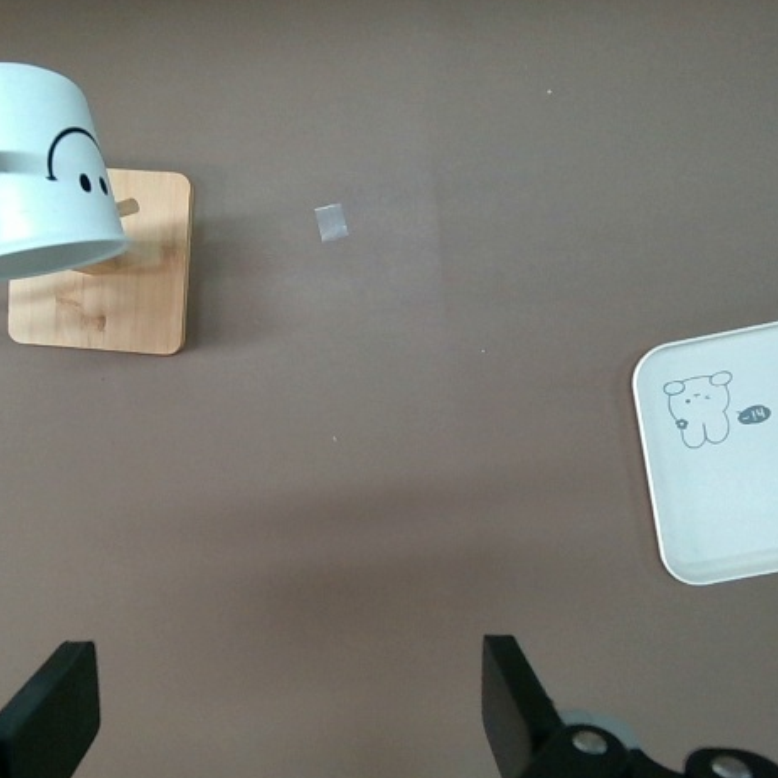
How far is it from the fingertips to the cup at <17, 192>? 25.5 centimeters
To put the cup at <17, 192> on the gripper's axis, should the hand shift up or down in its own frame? up
